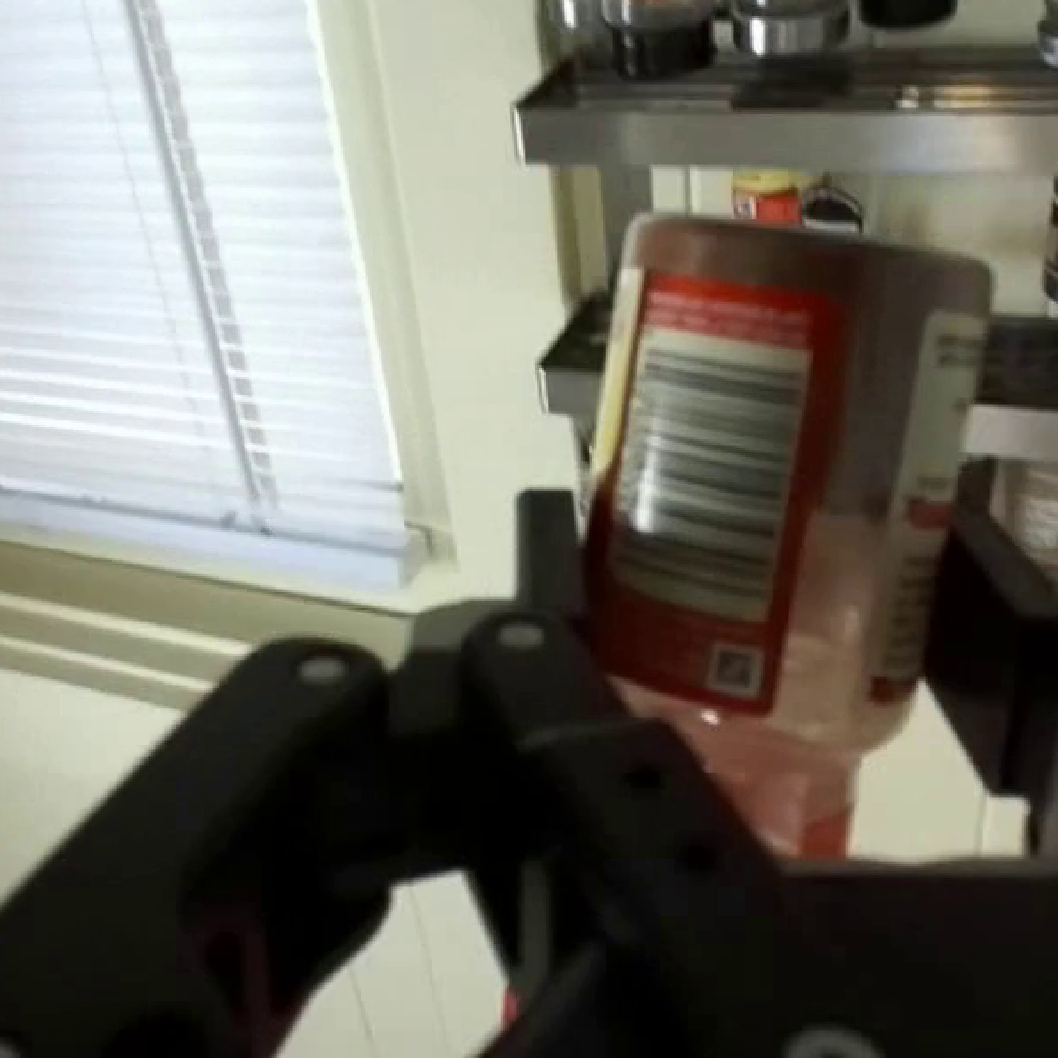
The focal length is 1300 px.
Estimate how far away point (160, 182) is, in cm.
84.6
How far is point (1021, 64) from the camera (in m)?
0.50
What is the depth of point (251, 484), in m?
0.97
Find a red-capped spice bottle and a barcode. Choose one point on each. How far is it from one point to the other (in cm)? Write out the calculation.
Red-capped spice bottle: at (772, 436), depth ≈ 14.2 cm
Barcode: at (713, 473), depth ≈ 14.4 cm
Difference in the image plane ≈ 0.7 cm
Depth difference = 14.4 - 14.2 = 0.2 cm
Total distance = √(difference in the image plane² + depth difference²) = √(0.7² + 0.2²) = 0.7 cm
